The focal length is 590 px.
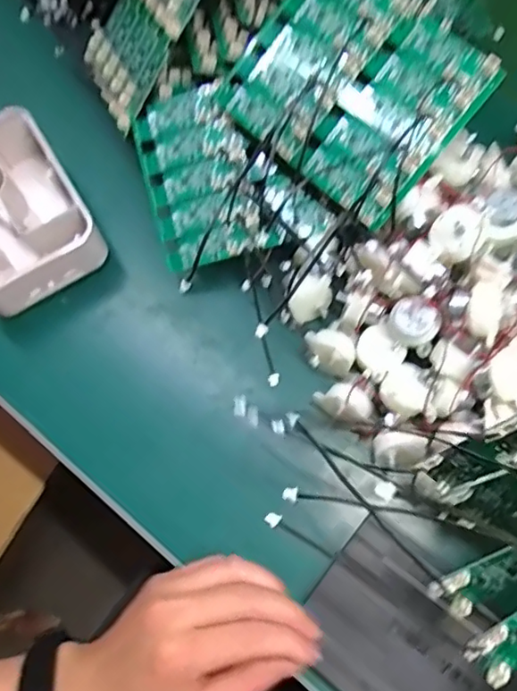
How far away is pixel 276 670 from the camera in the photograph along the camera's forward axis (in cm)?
31.9

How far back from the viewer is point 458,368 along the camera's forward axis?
0.363 metres

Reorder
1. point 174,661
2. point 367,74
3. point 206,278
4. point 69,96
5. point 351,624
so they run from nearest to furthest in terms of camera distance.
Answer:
point 174,661, point 351,624, point 367,74, point 206,278, point 69,96

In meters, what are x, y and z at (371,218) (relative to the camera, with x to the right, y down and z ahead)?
(0.073, -0.081, 0.385)

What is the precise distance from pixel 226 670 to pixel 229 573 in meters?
0.051

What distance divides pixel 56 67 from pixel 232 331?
28.0 cm

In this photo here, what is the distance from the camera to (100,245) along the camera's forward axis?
1.437 feet

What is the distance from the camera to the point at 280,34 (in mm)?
405

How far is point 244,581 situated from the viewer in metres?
0.331

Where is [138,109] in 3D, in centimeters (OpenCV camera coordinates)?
(-8.4, -16.6, 43.6)

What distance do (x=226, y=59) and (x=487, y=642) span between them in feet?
1.267

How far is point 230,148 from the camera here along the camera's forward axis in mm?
424

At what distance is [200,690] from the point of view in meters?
0.310

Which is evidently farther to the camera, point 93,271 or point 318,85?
point 93,271

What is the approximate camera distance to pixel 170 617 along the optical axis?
1.027 ft

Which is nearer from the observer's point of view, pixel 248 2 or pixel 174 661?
pixel 174 661

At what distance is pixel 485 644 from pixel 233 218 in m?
0.303

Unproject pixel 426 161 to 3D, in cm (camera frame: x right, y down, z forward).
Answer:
(10.7, -11.6, 37.8)

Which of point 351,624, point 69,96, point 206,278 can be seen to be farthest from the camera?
point 69,96

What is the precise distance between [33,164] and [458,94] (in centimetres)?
31.7

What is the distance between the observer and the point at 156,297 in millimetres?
434

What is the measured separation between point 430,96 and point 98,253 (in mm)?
250

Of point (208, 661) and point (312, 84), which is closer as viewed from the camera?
point (208, 661)
